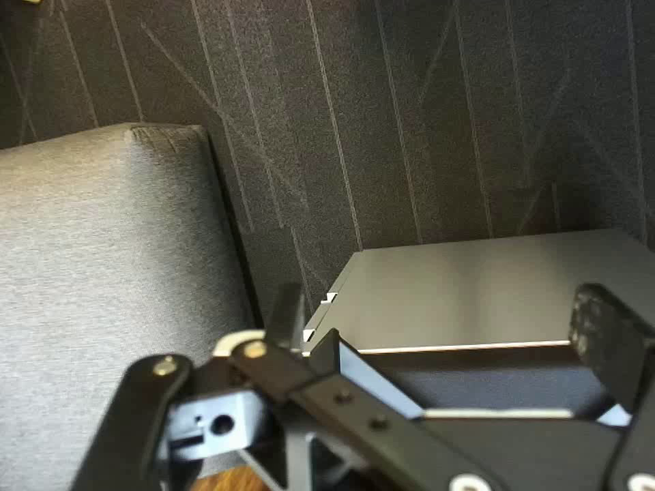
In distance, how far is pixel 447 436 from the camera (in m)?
0.088

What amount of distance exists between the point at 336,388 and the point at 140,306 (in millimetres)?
506

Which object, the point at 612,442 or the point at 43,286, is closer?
the point at 612,442

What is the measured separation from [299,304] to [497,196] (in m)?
0.455

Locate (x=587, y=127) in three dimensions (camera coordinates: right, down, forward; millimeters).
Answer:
(265, -120, 503)

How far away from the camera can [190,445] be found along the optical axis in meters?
0.113

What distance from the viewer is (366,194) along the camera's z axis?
585mm

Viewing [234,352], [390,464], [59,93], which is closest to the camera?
[390,464]

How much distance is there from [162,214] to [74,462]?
0.343m

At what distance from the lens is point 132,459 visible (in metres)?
0.083

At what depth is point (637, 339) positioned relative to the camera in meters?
0.123

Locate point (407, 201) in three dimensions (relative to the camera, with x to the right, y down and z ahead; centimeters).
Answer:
(9.2, -5.1, 57.4)

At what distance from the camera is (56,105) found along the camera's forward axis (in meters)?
0.668

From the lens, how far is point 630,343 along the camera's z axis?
126 mm

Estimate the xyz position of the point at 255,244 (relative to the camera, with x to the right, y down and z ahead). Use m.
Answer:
(-0.092, -0.001, 0.645)

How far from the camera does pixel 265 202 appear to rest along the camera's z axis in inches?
24.57

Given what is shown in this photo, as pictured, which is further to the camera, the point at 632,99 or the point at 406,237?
the point at 406,237

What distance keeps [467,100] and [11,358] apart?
606 mm

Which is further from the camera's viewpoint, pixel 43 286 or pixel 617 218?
pixel 43 286

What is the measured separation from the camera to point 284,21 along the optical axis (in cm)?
55.7

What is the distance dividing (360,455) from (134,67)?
648mm

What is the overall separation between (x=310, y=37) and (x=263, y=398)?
0.519m

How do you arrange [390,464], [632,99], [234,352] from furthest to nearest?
[632,99] → [234,352] → [390,464]
